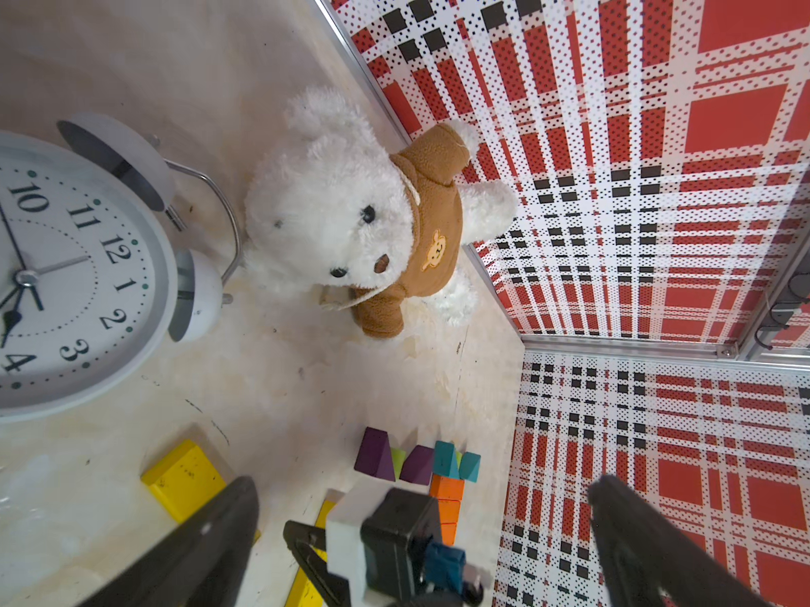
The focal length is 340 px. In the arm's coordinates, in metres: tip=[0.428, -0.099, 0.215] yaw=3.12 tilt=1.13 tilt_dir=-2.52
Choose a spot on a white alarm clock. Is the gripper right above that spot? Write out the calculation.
White alarm clock: pixel (53, 267)
Where the gripper would land: (124, 417)
Offset right in the image ≈ -0.043 m
Offset up in the image ≈ 0.068 m
Image right, in the arm's axes = (cos(yaw), sin(yaw)) = (cos(3.12), sin(3.12)) = (-1.000, 0.022)
Image up, in the arm's axes = (-sin(yaw), cos(yaw)) = (-0.022, -1.000)
Move = offset right × image right + offset up × image up = -0.043 × (-1.000, 0.022) + 0.068 × (-0.022, -1.000) = (0.042, -0.069) m
New position = tip + move = (0.428, -0.099) + (0.042, -0.069) = (0.470, -0.168) m
Length of the move = √(0.042² + (-0.069)²) = 0.081 m
Lined up (within 0.02 m)? 0.081 ≥ 0.02, so no
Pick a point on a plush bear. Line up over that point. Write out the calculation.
Plush bear: pixel (362, 219)
Where the gripper would land: (124, 417)
Offset right in the image ≈ 0.090 m
Offset up in the image ≈ 0.118 m
Image right, in the arm's axes = (cos(yaw), sin(yaw)) = (cos(3.12), sin(3.12)) = (-1.000, 0.022)
Image up, in the arm's axes = (-sin(yaw), cos(yaw)) = (-0.022, -1.000)
Move = offset right × image right + offset up × image up = 0.090 × (-1.000, 0.022) + 0.118 × (-0.022, -1.000) = (-0.093, -0.116) m
New position = tip + move = (0.428, -0.099) + (-0.093, -0.116) = (0.335, -0.215) m
Length of the move = √((-0.093)² + (-0.116)²) = 0.149 m
Lined up before moving (within 0.02 m)? 0.149 ≥ 0.02, so no
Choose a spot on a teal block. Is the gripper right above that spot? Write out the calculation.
Teal block: pixel (446, 460)
Where the gripper would land: (124, 417)
Offset right in the image ≈ 0.365 m
Offset up in the image ≈ -0.118 m
Image right, in the arm's axes = (cos(yaw), sin(yaw)) = (cos(3.12), sin(3.12)) = (-1.000, 0.022)
Image up, in the arm's axes = (-sin(yaw), cos(yaw)) = (-0.022, -1.000)
Move = offset right × image right + offset up × image up = 0.365 × (-1.000, 0.022) + (-0.118) × (-0.022, -1.000) = (-0.362, 0.126) m
New position = tip + move = (0.428, -0.099) + (-0.362, 0.126) = (0.066, 0.027) m
Length of the move = √((-0.362)² + 0.126²) = 0.383 m
Lined up (within 0.02 m)? 0.383 ≥ 0.02, so no
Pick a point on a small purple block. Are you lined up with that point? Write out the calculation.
Small purple block: pixel (416, 471)
Where the gripper would land: (124, 417)
Offset right in the image ≈ 0.291 m
Offset up in the image ≈ -0.111 m
Image right, in the arm's axes = (cos(yaw), sin(yaw)) = (cos(3.12), sin(3.12)) = (-1.000, 0.022)
Image up, in the arm's axes = (-sin(yaw), cos(yaw)) = (-0.022, -1.000)
Move = offset right × image right + offset up × image up = 0.291 × (-1.000, 0.022) + (-0.111) × (-0.022, -1.000) = (-0.289, 0.117) m
New position = tip + move = (0.428, -0.099) + (-0.289, 0.117) = (0.139, 0.018) m
Length of the move = √((-0.289)² + 0.117²) = 0.312 m
Lined up (within 0.02 m)? 0.312 ≥ 0.02, so no
